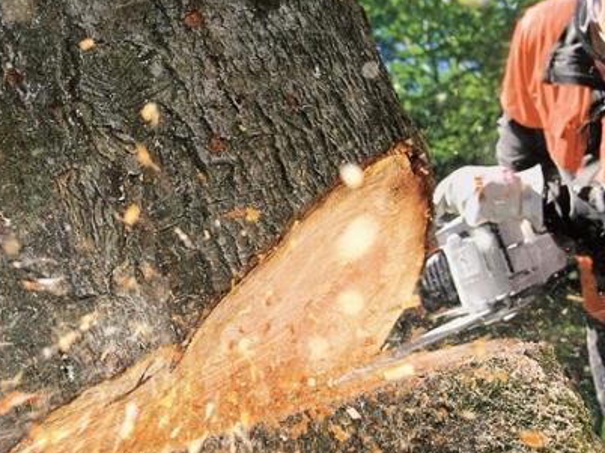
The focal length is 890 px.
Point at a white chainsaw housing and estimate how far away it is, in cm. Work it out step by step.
Position in the image: (497, 261)
Edges: (449, 262), (565, 261)
Size in the image = √((565 − 449)² + (262 − 261)²) = 116 px
Physical size ≈ 20.3 cm
Depth = focal length × physical size ÷ size in the image = 890 × 20.3 ÷ 116 = 155.8 cm
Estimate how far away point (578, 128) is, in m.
1.540
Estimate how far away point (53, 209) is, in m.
0.913
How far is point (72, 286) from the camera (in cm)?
91.5
